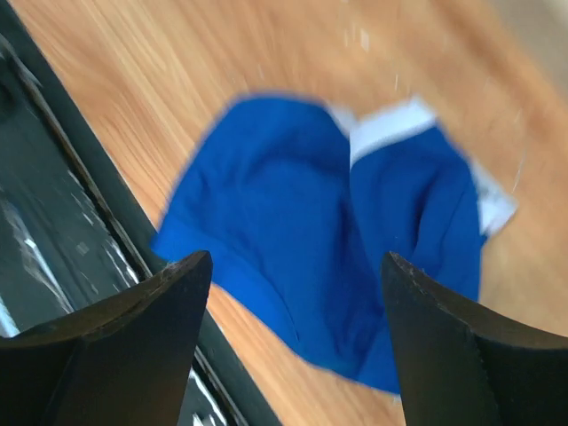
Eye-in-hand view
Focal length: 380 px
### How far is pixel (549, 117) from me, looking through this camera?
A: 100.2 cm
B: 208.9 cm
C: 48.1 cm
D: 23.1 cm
D

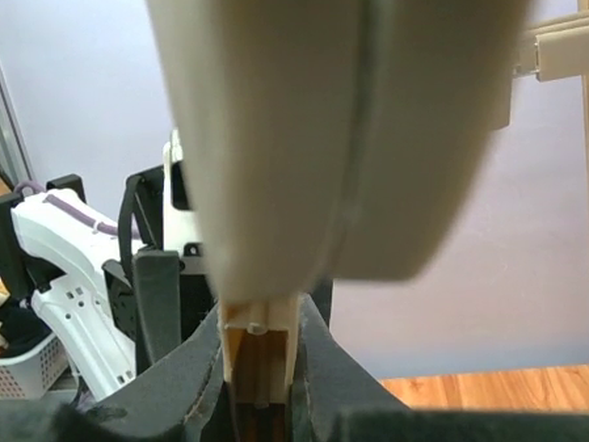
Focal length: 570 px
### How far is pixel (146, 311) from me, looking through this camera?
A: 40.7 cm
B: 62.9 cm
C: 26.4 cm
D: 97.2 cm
C

